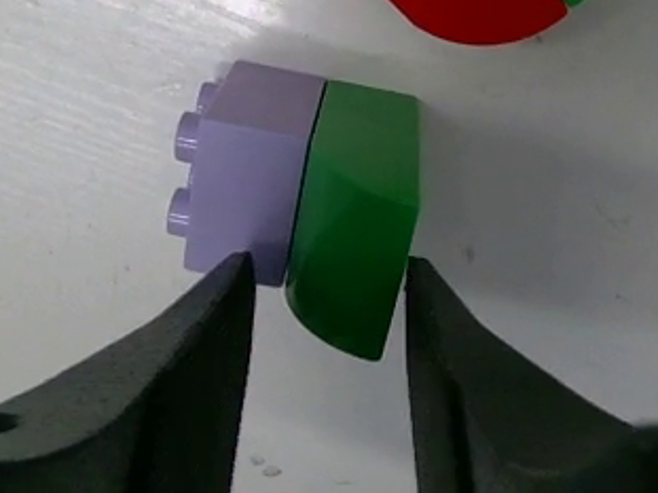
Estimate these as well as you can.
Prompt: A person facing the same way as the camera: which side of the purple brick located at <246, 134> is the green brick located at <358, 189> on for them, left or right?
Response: Right

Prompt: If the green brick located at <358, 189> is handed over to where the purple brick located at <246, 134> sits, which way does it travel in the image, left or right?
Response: Left

